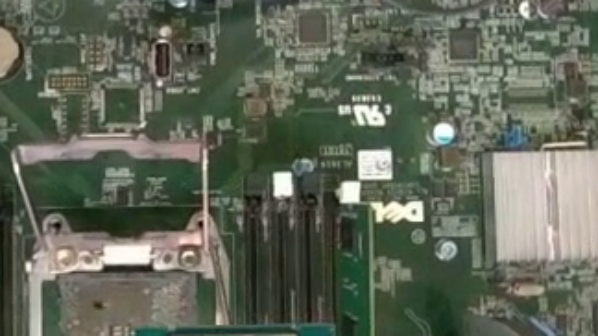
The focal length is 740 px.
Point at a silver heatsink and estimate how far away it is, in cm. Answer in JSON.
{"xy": [549, 209], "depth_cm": 26.8}
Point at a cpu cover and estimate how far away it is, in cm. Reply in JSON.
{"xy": [113, 150], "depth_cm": 27.9}
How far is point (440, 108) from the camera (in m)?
0.28
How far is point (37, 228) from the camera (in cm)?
27.7
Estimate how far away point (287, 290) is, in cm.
27.3
